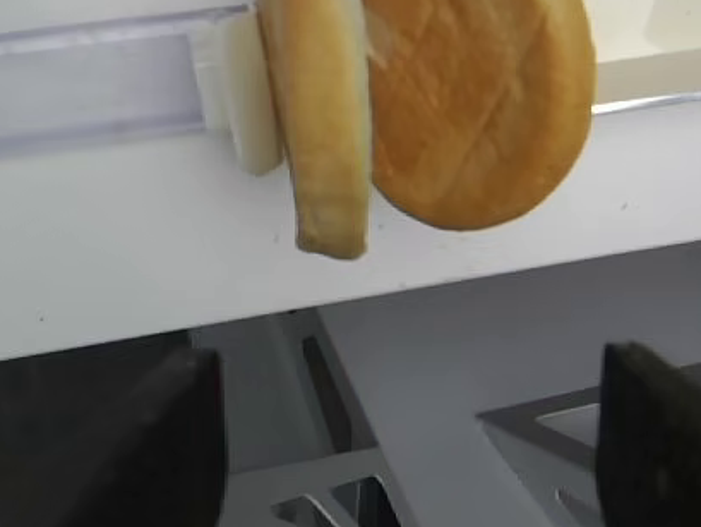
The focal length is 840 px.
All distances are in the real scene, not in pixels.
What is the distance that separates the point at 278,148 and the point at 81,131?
7.6 centimetres

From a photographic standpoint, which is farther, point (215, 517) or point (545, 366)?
point (545, 366)

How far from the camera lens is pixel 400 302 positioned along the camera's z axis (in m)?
0.634

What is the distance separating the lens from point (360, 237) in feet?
0.599

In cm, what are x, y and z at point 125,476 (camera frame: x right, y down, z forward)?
(-2.2, 2.1, 8.7)

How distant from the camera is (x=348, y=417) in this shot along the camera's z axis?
1.905 feet

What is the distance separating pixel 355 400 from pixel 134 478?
0.487m

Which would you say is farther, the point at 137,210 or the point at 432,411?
the point at 432,411

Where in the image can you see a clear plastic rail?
(29,100)

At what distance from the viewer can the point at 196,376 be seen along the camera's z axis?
0.109 metres

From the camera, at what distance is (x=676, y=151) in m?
0.287

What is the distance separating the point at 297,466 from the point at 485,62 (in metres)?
0.259

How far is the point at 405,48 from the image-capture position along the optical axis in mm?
209

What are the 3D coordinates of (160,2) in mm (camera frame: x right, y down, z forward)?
(-55, -75, 243)

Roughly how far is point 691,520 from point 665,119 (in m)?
0.221

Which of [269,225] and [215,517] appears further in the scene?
[269,225]

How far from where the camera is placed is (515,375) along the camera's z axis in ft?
1.851

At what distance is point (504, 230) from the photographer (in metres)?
0.288
